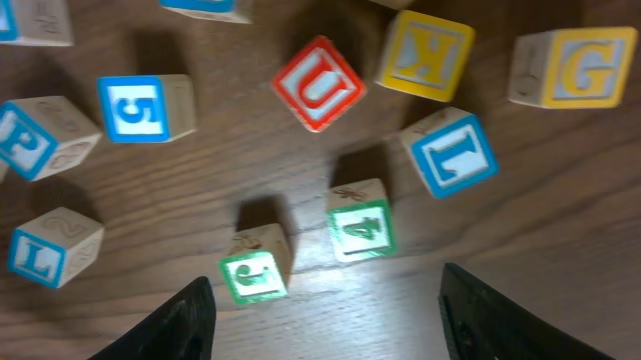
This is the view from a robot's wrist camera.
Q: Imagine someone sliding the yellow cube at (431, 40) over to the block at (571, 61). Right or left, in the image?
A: right
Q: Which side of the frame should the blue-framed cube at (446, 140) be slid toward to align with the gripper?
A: left
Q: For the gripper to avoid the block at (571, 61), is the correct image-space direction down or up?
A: down
